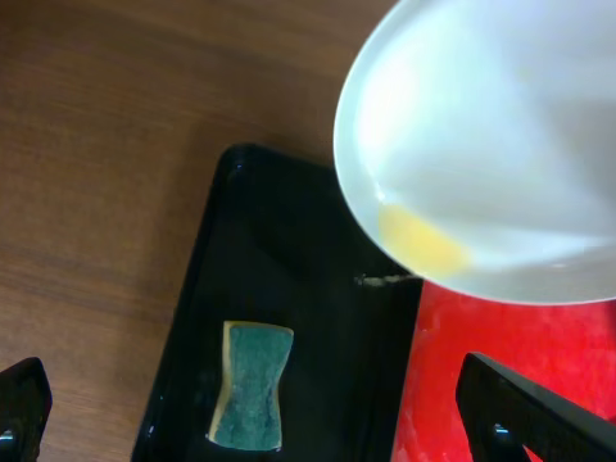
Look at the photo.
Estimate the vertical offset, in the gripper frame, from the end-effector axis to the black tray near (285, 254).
0.107 m down
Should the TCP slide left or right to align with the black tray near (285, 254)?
right
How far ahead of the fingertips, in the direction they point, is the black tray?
about 0.249 m
